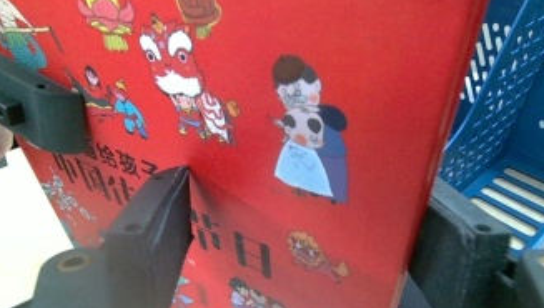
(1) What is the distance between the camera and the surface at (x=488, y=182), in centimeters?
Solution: Roughly 37.7 centimeters.
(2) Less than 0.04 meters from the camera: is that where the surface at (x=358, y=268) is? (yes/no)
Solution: No.
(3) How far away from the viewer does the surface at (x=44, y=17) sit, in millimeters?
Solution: Roughly 109 millimeters from the viewpoint.
